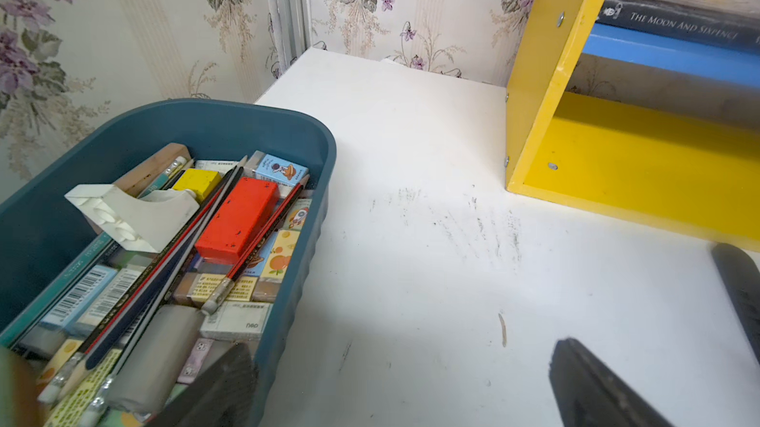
Input: How far must the end effector travel sideways and vertically to aim directly at the black book (inches)? Return JSON. Use signs: + is right and up.
Output: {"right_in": 9.3, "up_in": 3.1}
Input: Given the gripper's current pointing direction, how far ahead of the fingertips is the black book (inches)? Return JSON.
Output: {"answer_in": 7.0}
